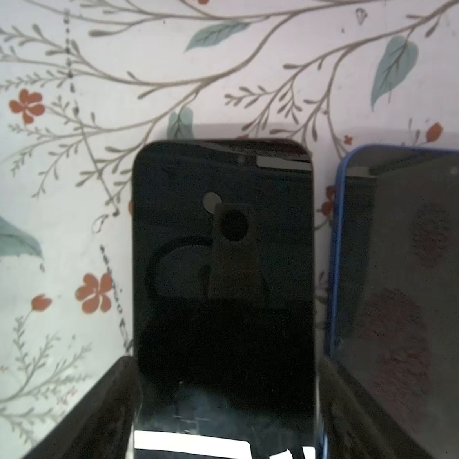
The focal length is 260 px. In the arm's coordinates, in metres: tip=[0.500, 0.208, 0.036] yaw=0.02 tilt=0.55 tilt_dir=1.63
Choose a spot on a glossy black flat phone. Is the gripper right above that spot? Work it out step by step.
Glossy black flat phone: at (223, 258)
Going straight down, the gripper lands at: (226, 364)
Error right in the picture ≈ -0.001 m
Error up in the picture ≈ 0.037 m
Picture right, in the arm's axes = (cos(yaw), sin(yaw)) = (cos(0.02), sin(0.02)) = (1.000, 0.020)
Picture up, in the arm's axes = (-sin(yaw), cos(yaw)) = (-0.020, 1.000)
Move = error right · picture right + error up · picture up = -0.001 · (1.000, 0.020) + 0.037 · (-0.020, 1.000) = (-0.002, 0.037) m
Goal = tip + move = (0.500, 0.208) + (-0.002, 0.037) = (0.498, 0.245) m
Length of the move = √((-0.002)² + 0.037²) = 0.037 m
Lined up (within 0.02 m)? 0.037 ≥ 0.02, so no
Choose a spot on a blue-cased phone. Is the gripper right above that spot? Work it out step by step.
Blue-cased phone: at (433, 258)
Going straight down, the gripper lands at: (226, 364)
Error right in the picture ≈ 0.082 m
Error up in the picture ≈ 0.036 m
Picture right, in the arm's axes = (cos(yaw), sin(yaw)) = (cos(0.02), sin(0.02)) = (1.000, 0.020)
Picture up, in the arm's axes = (-sin(yaw), cos(yaw)) = (-0.020, 1.000)
Move = error right · picture right + error up · picture up = 0.082 · (1.000, 0.020) + 0.036 · (-0.020, 1.000) = (0.081, 0.038) m
Goal = tip + move = (0.500, 0.208) + (0.081, 0.038) = (0.581, 0.246) m
Length of the move = √(0.081² + 0.038²) = 0.089 m
Lined up (within 0.02 m)? 0.089 ≥ 0.02, so no
